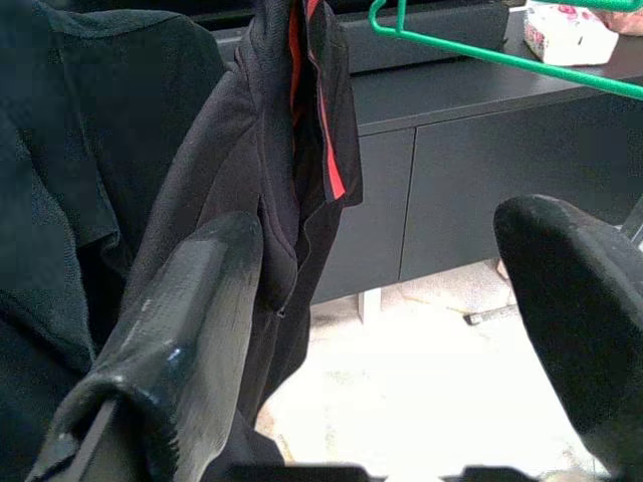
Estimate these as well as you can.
Is the gap between the camera and the spot at <591, 25> smaller than 30 centimetres?
(1) No
(2) Yes
(1)
Is the gap between the camera and the spot at <551, 25> smaller than 40 centimetres?
(1) Yes
(2) No
(2)
Is the gap between the camera and the spot at <609, 423> smaller than 10 centimetres?
(1) No
(2) Yes
(2)
Is the gap between the camera and the spot at <599, 402> smaller than 5 centimetres?
(1) Yes
(2) No
(2)
Is the gap between the camera and the spot at <518, 54> smaller than 160 centimetres?
(1) Yes
(2) No
(1)
